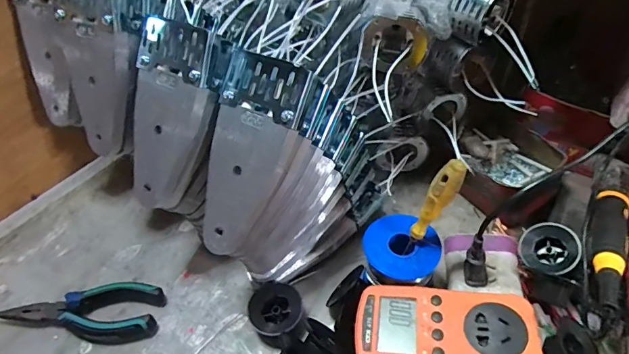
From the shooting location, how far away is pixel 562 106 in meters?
0.444

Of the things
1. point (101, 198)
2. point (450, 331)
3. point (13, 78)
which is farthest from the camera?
point (101, 198)

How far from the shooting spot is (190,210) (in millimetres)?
393

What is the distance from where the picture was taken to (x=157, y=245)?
45.9 centimetres

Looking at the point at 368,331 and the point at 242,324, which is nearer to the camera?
the point at 368,331

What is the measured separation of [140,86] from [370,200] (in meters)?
0.253

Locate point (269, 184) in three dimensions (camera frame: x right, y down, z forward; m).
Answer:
(-0.034, 0.006, 0.318)

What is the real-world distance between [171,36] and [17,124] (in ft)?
0.858

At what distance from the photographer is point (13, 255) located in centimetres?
45.8

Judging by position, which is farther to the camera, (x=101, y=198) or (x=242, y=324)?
(x=101, y=198)

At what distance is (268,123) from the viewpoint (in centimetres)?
31.5

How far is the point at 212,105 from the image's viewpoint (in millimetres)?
345

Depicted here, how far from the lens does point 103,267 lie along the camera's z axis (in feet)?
1.434

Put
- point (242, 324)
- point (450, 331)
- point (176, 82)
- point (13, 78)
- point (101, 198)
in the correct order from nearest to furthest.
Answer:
point (450, 331) < point (176, 82) < point (242, 324) < point (13, 78) < point (101, 198)

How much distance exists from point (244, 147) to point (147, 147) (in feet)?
0.310

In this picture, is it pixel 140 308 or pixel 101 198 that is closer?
pixel 140 308

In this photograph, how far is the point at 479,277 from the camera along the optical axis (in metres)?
0.363

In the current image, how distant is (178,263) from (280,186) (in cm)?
18.4

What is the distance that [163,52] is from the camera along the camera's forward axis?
349 millimetres

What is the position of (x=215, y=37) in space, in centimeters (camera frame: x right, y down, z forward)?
(-7.7, -10.9, 32.6)

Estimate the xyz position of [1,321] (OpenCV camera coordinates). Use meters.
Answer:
(-0.298, 0.137, 0.397)

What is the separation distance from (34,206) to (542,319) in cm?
56.3

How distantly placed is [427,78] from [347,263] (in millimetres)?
209
